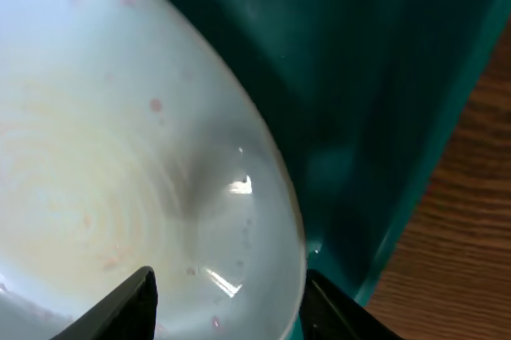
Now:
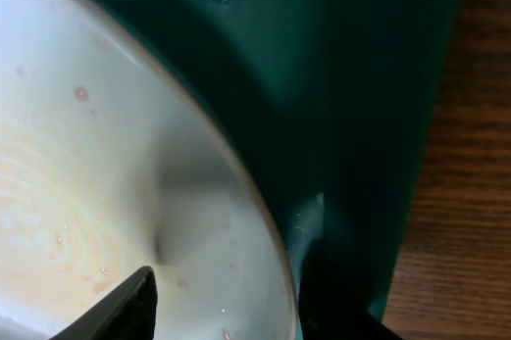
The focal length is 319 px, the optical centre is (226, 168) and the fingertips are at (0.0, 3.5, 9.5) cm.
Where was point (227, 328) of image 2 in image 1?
[218, 316]
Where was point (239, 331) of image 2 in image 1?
[232, 320]
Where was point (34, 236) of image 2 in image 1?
[62, 213]
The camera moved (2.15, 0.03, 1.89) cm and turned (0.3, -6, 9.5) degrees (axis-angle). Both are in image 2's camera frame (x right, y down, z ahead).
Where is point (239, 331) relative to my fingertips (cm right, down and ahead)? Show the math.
Same point in image 1: (232, 320)
Lens distortion: small
Corrected for the turn = (232, 320) rotated by (-0.3, 6, -9.5) degrees = (291, 318)
Disparity in x = 291 − 239 = 52 px
Pixels from centre = 291 − 226 = 65 px
Depth = (focal length × move right − pixels from centre × move ahead) / disparity = (319 × 2.15 − 65 × 1.89) / 52 = (685.85 − 122.85) / 52 = 563 / 52 = 10.8 cm
Right of the camera = (x − centre x) × depth / focal length = (239 − 226) × 10.8 / 319 = 0.4 cm
Down from the camera = (y − centre y) × depth / focal length = (331 − 168) × 10.8 / 319 = 5.5 cm
Offset = (right, down, depth) − fingertips = (0.4, 5.5, 10.8) − (0.0, 3.5, 9.5) = (0.4, 2.0, 1.3) cm
Between the fingers? no
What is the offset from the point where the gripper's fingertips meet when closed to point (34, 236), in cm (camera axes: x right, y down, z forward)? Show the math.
Same point in image 1: (62, 213)
Lens distortion: small
Corrected for the turn = (62, 213) rotated by (-0.3, 6, -9.5) degrees = (111, 235)
Disparity in x = 111 − 34 = 77 px
Pixels from centre = 111 − 226 = -115 px
Depth = (focal length × move right − pixels from centre × move ahead) / disparity = (319 × 2.15 − (-115) × 1.89) / 77 = (685.85 − (-217.35)) / 77 = 903.2 / 77 = 11.7 cm
Right of the camera = (x − centre x) × depth / focal length = (34 − 226) × 11.7 / 319 = -7.0 cm
Down from the camera = (y − centre y) × depth / focal length = (236 − 168) × 11.7 / 319 = 2.5 cm
Offset = (right, down, depth) − fingertips = (-7.0, 2.5, 11.7) − (0.0, 3.5, 9.5) = (-7.0, -1.0, 2.2) cm
Between the fingers? no
